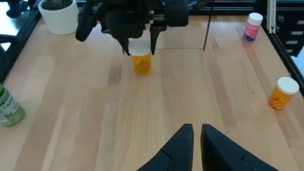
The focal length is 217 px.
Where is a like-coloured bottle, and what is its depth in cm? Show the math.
Pixel: (282, 93)
Endpoints: (271, 105), (293, 79)
Span in the image = √((293 - 271)² + (105 - 79)²) = 34 px
Actual span ≈ 7.5 cm
Depth = focal length × actual span / span in the image = 217 × 7.5 / 34 = 47.9 cm
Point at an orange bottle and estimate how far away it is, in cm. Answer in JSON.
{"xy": [141, 61], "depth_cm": 45.7}
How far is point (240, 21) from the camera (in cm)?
74.4
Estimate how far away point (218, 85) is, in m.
0.54
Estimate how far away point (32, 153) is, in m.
0.40
